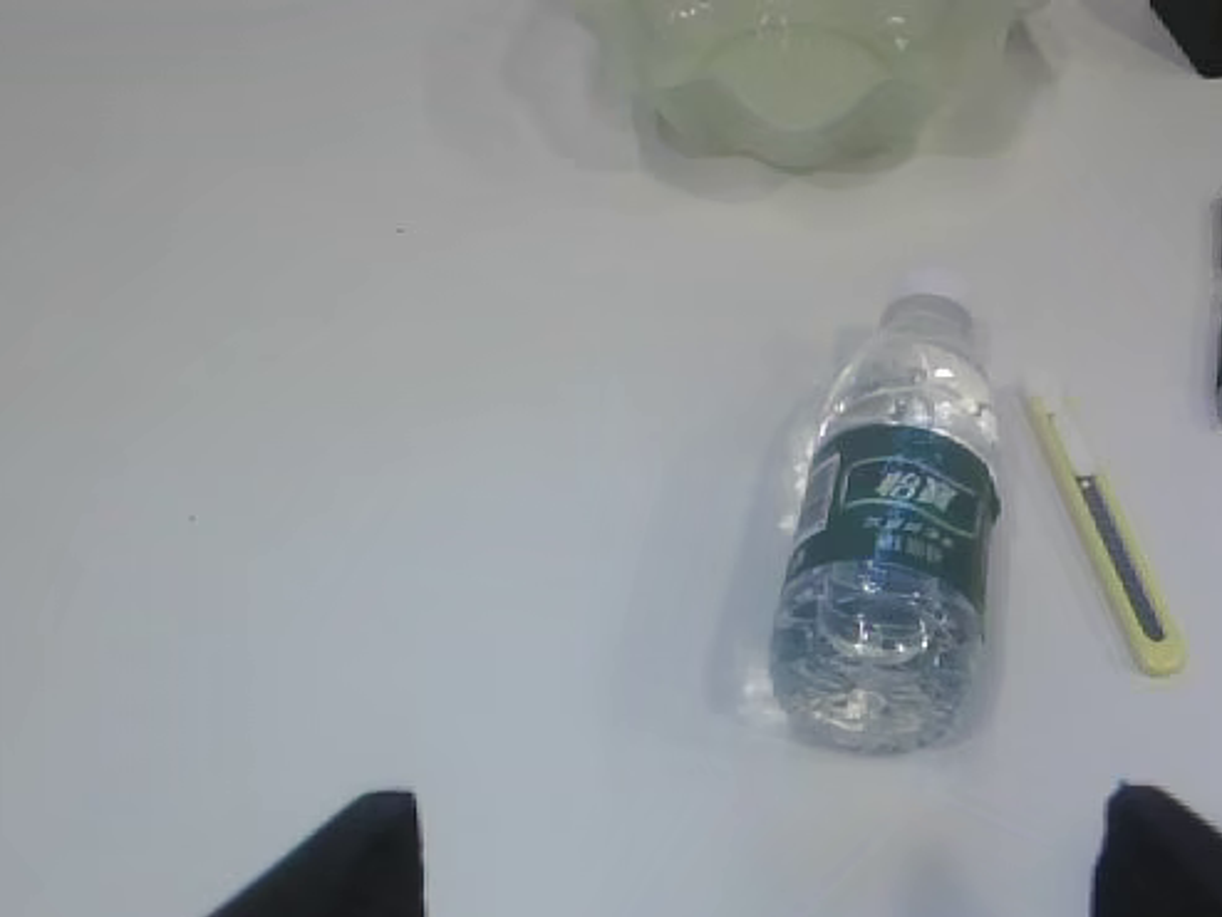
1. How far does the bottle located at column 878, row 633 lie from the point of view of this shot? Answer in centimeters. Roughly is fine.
It's roughly 34 cm from the lens.
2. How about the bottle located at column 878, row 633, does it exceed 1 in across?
yes
